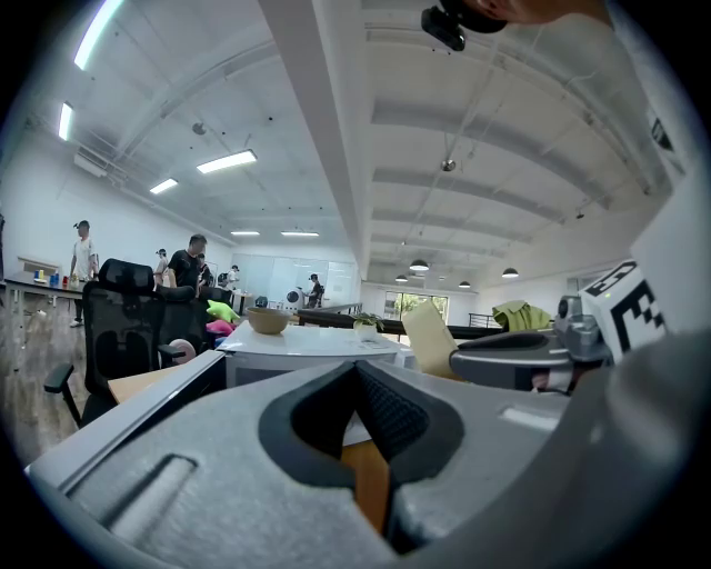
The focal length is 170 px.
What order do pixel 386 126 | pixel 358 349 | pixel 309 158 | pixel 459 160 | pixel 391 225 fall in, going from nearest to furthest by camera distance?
pixel 358 349
pixel 386 126
pixel 459 160
pixel 309 158
pixel 391 225

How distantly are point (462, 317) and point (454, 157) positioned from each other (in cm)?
518.4

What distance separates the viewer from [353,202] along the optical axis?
1748 mm

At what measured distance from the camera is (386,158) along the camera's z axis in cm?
267.5

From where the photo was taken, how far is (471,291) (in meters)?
5.59

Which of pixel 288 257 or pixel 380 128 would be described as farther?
pixel 288 257

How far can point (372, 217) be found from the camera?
459.7 cm

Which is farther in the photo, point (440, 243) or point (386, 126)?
point (440, 243)

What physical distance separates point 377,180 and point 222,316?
11.391 ft

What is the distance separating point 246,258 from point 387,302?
537.2 cm

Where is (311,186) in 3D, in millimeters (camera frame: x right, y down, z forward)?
(-1040, -2307, 3711)

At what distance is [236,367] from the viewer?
226 millimetres

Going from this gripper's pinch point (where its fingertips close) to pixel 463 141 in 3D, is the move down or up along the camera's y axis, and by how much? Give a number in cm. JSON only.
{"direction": "up", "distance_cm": 220.4}

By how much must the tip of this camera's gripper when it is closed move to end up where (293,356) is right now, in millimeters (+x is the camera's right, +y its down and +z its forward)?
(-113, 77, 158)

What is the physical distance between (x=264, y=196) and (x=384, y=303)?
16.833 ft

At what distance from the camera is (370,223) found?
4883 mm

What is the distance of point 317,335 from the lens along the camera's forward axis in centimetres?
44.3

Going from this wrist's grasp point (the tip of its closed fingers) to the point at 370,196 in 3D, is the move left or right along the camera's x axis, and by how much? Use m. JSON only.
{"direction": "right", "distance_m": 0.372}

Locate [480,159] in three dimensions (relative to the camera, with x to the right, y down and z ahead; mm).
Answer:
(2176, -2107, 2128)

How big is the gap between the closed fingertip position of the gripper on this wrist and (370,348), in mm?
284

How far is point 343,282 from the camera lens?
5.69 m

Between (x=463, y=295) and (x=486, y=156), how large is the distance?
15.950ft

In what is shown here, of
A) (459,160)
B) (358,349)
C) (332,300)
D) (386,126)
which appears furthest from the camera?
(332,300)

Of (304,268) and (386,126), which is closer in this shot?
(386,126)

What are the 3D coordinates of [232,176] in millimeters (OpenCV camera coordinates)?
(-2981, -2576, 3201)

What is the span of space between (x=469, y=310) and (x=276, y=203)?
748.8 cm

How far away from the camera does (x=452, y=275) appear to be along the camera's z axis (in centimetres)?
594.6
